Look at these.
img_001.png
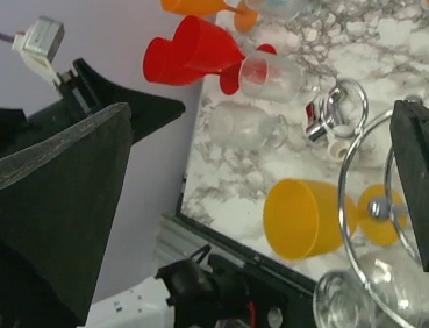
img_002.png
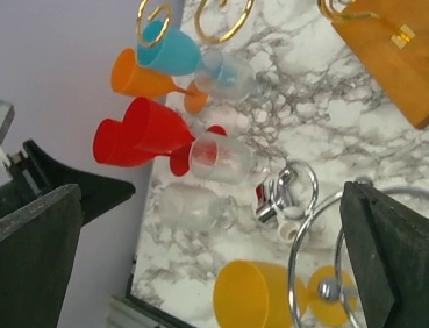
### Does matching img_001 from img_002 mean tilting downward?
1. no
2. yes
2. yes

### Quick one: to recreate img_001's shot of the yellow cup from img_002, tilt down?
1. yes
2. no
1. yes

